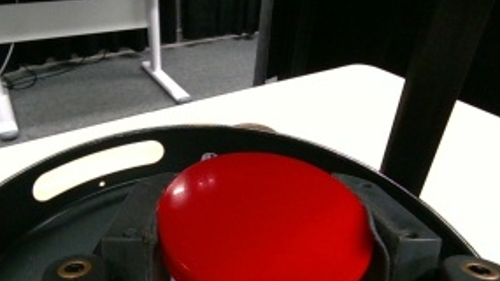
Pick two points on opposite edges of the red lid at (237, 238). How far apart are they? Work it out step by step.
Actual span ≈ 4.3 cm
Opposite edges: (160, 238), (371, 238)
Span in the image = 371 − 160 = 211 px
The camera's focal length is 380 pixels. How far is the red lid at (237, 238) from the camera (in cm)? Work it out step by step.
Distance from the camera = focal length × actual span ÷ span in the image = 380 × 4.3 ÷ 211 = 7.7 cm
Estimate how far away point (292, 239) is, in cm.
7.6
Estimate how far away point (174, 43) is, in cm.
237.1
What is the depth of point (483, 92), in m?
0.805
